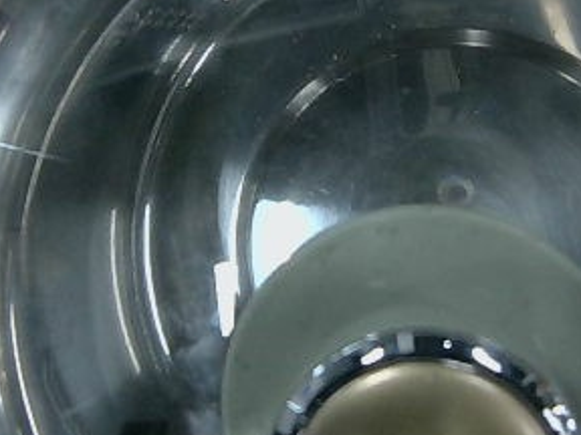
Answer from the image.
<question>Checking: how far is the spot at (176, 347) from the spot at (481, 55), in centimeters?</question>
<answer>12 cm.</answer>
<question>Checking: how far is the spot at (458, 113) from the spot at (239, 365), in centimeters?</question>
<answer>14 cm.</answer>
<question>Checking: how far is the spot at (273, 252) from the spot at (152, 103), in centimeters?</question>
<answer>7 cm.</answer>
<question>Relative to the camera, is the spot at (303, 184) nearer than the spot at (239, 365)? (yes/no)</question>
<answer>No.</answer>
<question>Tell me the distance from the viewpoint to the spot at (176, 347). In centimeters, please.</question>
<answer>27 cm.</answer>
